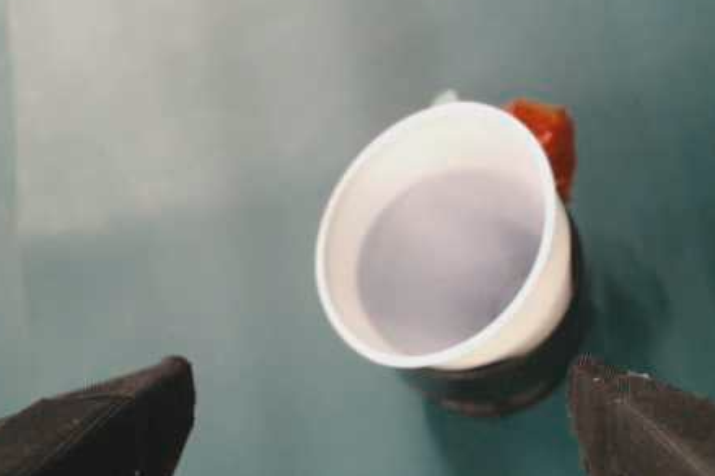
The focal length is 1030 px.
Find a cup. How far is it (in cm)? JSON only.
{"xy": [448, 282], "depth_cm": 35.8}
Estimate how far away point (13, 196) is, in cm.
43.8
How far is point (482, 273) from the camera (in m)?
0.363
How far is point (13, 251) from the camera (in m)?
0.430
